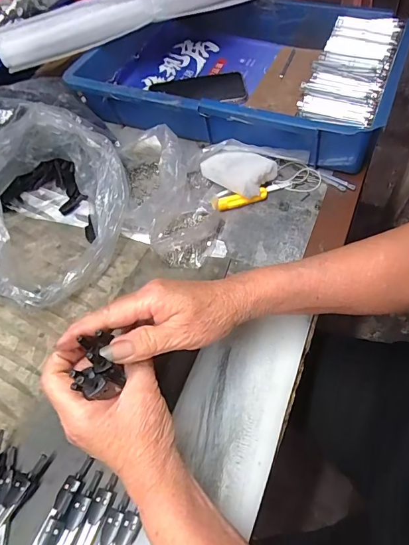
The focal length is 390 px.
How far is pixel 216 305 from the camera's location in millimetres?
294

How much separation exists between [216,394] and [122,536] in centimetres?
12.1

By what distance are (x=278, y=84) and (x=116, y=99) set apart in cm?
23.3

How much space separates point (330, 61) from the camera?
513 millimetres

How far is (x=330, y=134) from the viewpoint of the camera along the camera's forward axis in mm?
419

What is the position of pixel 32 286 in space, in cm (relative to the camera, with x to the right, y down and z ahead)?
(-18.3, 1.3, 45.5)

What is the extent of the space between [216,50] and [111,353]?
0.57 metres

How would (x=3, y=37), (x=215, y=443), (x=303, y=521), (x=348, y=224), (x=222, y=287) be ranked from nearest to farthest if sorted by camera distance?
(x=222, y=287)
(x=215, y=443)
(x=348, y=224)
(x=3, y=37)
(x=303, y=521)

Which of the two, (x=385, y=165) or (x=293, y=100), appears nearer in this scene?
(x=293, y=100)

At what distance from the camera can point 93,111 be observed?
1.853 ft

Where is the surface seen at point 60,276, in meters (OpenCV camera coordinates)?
(-0.158, 0.002, 0.465)

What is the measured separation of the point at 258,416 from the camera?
0.34 meters

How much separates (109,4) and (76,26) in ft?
0.18

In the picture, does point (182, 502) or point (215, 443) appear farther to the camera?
point (215, 443)

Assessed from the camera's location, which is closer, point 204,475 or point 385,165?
point 204,475

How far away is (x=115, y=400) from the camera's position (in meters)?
0.29

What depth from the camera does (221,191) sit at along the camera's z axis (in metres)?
0.48

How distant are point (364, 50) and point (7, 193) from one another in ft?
1.66

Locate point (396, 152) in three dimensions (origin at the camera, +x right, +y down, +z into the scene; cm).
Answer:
(66.1, -41.4, 125.0)

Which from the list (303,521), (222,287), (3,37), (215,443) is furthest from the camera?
(303,521)

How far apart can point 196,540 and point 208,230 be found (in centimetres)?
28.3

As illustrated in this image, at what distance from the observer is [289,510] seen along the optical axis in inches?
31.91

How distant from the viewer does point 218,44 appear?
64.8cm
